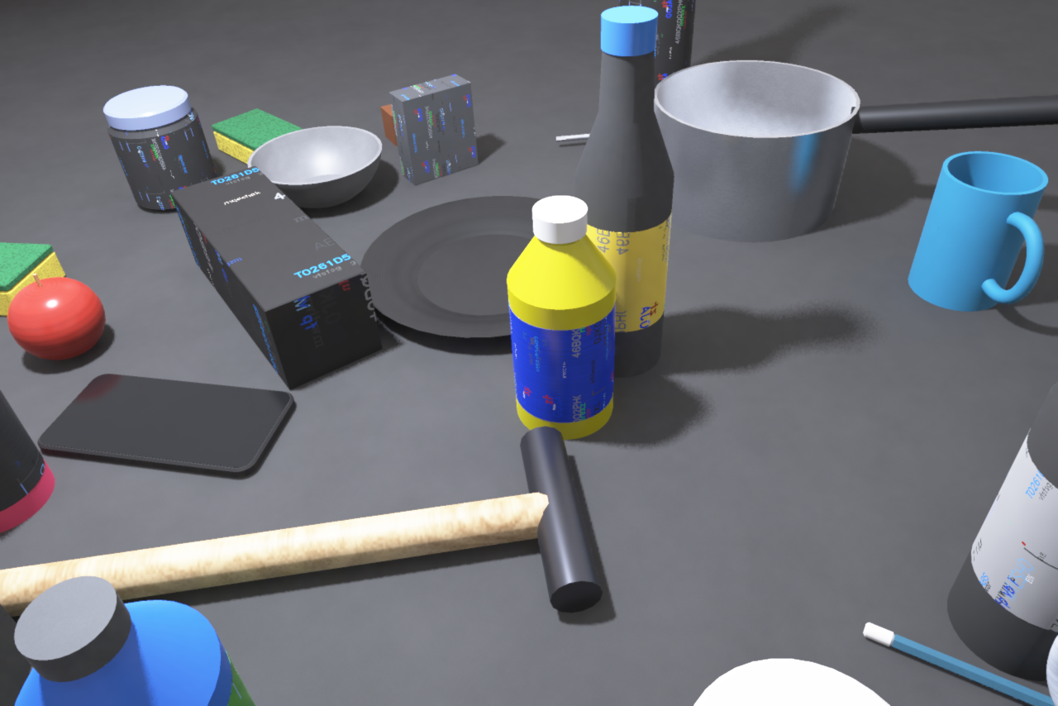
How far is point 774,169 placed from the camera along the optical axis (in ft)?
2.058

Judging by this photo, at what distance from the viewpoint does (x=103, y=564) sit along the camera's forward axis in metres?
0.413

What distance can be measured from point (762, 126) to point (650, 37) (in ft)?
1.276

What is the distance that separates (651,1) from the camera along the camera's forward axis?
30.12 inches

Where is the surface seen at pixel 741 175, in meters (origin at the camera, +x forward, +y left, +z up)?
(0.634, -0.170, 0.142)

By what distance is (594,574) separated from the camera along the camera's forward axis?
0.399 m

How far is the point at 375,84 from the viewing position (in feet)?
3.273

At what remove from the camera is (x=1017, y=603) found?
34.7 cm

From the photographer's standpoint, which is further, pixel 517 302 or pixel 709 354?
pixel 709 354

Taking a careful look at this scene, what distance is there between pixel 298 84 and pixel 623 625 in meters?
0.848

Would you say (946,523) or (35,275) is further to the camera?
(35,275)

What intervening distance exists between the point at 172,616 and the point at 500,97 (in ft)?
2.555

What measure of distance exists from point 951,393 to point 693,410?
0.170 m

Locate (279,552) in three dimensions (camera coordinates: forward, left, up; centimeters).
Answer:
(41.6, 13.1, -10.5)

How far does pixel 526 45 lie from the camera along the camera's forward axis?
1087mm

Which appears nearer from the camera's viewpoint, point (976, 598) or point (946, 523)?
point (976, 598)

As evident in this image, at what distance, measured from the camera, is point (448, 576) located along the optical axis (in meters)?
0.427
